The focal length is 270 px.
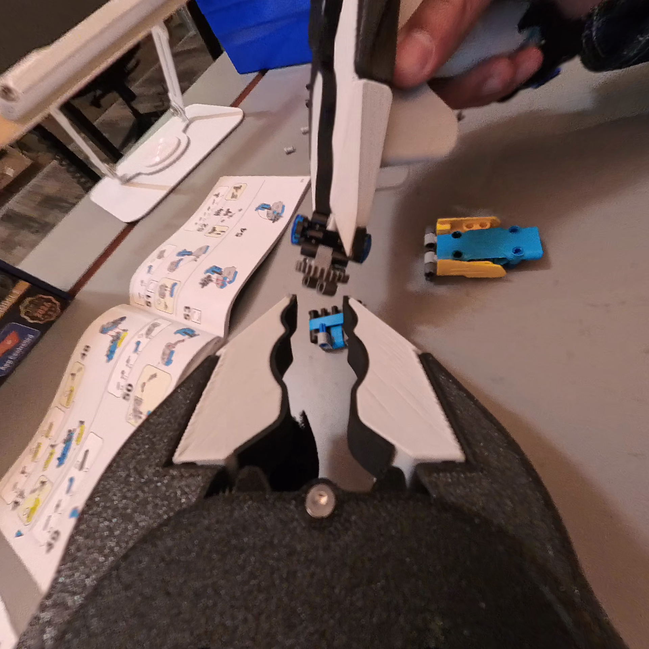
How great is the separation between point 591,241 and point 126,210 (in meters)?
0.473

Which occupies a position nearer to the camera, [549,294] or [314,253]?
[314,253]

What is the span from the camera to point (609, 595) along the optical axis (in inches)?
4.15

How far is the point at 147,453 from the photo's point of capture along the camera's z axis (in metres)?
0.063

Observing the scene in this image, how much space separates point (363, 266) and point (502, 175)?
0.411 ft

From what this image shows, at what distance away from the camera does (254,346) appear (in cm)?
9.7

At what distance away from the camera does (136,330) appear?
0.225m

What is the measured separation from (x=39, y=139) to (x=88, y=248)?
5.175 feet

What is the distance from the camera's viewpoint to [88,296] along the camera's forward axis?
11.87 inches

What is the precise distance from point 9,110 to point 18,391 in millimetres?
246

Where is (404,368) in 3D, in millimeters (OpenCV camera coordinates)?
(26, 14, 88)

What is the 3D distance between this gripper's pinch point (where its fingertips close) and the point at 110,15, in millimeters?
320

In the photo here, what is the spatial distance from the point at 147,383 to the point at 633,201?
34.1 cm

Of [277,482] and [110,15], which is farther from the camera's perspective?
[110,15]

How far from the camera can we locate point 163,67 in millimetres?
341

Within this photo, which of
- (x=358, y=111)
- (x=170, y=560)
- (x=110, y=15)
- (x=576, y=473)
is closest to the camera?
(x=170, y=560)

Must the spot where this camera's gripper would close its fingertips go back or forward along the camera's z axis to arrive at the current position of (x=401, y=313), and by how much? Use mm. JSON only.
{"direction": "forward", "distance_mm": 30}

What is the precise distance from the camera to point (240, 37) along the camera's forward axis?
1.304 ft

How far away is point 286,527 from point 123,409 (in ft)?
0.683

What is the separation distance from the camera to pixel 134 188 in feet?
1.238

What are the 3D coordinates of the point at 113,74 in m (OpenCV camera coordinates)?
(-1.319, -1.563, 1.704)

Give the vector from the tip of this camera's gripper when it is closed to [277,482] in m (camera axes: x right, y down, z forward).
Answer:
(-0.028, 0.107, 0.006)

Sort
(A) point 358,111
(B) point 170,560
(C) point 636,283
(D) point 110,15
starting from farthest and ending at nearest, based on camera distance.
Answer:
1. (D) point 110,15
2. (C) point 636,283
3. (A) point 358,111
4. (B) point 170,560

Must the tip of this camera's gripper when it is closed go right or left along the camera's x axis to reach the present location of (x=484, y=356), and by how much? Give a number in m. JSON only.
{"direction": "right", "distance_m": 0.092}

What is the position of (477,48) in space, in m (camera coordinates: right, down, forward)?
(0.073, -0.132, 0.130)

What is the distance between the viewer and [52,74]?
0.740 feet

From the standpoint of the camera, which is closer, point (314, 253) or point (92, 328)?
point (314, 253)
